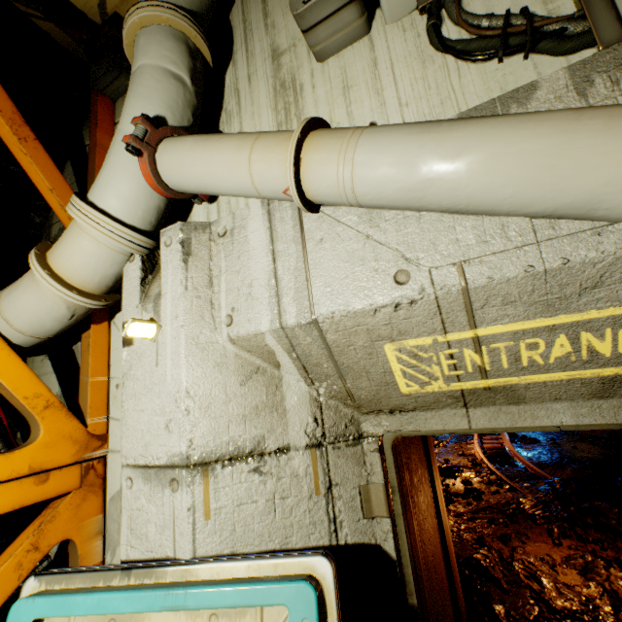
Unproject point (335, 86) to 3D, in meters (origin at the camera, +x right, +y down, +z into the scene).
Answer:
(0.18, -1.61, 2.23)

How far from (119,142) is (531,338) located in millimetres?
2769

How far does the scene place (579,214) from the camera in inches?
43.0

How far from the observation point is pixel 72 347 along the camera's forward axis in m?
3.33

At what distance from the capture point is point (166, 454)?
6.24ft

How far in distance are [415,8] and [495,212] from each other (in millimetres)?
1748

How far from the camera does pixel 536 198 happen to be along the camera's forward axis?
3.62 ft

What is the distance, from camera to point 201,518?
5.81ft

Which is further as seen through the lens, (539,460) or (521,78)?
(539,460)

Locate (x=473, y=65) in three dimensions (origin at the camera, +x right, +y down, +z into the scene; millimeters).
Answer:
(945, -1424, 1805)

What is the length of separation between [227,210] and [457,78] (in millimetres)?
1791

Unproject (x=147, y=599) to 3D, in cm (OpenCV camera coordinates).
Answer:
(-75, 132, 142)

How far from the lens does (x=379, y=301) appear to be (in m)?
1.56

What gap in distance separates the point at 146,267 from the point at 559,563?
5945 millimetres

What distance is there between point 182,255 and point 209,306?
1.33 feet

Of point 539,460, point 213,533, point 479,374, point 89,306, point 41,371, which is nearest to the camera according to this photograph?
point 479,374

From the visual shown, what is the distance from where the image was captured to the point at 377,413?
201cm

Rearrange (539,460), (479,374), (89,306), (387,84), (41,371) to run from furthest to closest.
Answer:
1. (539,460)
2. (41,371)
3. (89,306)
4. (387,84)
5. (479,374)

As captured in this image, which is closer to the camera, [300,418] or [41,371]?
[300,418]

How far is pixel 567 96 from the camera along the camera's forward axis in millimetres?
1315

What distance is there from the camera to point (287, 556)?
1.51m

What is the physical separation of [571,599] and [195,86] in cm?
619
